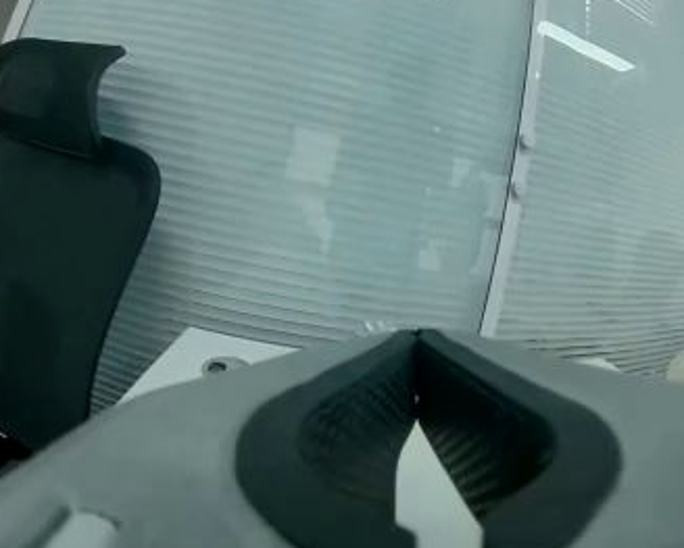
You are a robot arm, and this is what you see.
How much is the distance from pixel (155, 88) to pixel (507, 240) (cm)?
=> Roughly 70.1 cm
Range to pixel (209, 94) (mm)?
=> Roughly 479 mm
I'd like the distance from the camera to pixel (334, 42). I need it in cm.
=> Roughly 45.0 cm
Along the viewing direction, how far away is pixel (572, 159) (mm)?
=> Roughly 500 mm
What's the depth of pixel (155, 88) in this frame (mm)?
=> Roughly 475 mm
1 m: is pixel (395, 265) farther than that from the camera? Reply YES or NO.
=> NO
